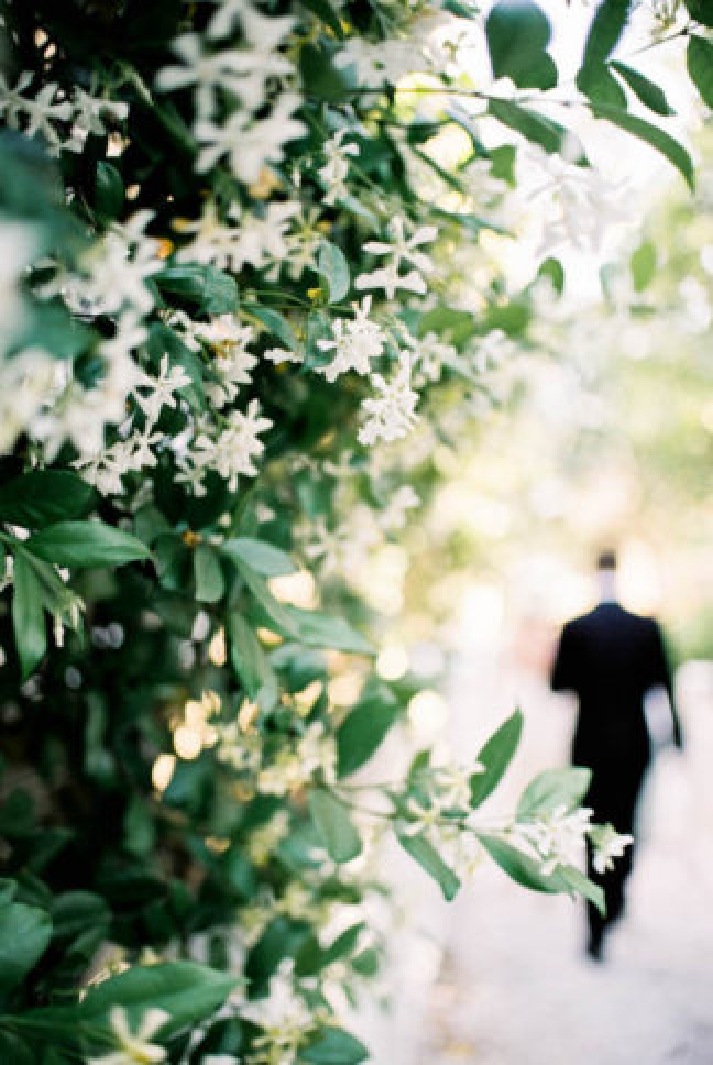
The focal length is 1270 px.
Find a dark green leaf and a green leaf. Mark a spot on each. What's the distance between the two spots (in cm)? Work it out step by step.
Dark green leaf: pixel (86, 544), depth ~ 44.7 cm
Green leaf: pixel (148, 993), depth ~ 42.4 cm
Offset in the image plane ~ 15.1 cm
Depth offset = 44.7 - 42.4 = 2.3 cm
Distance = sqrt(offset in the image plane**2 + depth offset**2) = sqrt(15.1**2 + 2.3**2) = 15.3 cm
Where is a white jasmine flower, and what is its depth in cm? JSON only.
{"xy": [249, 139], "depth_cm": 38.3}
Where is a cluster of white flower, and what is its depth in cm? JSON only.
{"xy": [390, 405], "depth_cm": 48.9}
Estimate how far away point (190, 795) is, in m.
0.708
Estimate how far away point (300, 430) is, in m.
0.673
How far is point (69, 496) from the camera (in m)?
0.439
